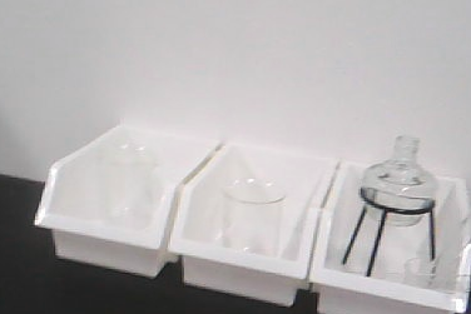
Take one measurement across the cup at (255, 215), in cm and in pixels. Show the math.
Real span ≈ 6.9 cm
Edge pixels: (223, 211), (281, 219)
Span in pixels = √((281 − 223)² + (219 − 211)²) = 59 px
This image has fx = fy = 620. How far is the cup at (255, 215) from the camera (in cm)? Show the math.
Distance from the camera = focal length × real span ÷ span in pixels = 620 × 6.9 ÷ 59 = 72.5 cm
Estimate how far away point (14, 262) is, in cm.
74.0
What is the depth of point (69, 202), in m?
0.748
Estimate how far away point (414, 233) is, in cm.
69.5
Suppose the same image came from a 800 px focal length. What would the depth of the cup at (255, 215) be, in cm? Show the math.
Distance from the camera = focal length × real span ÷ span in pixels = 800 × 6.9 ÷ 59 = 93.6 cm
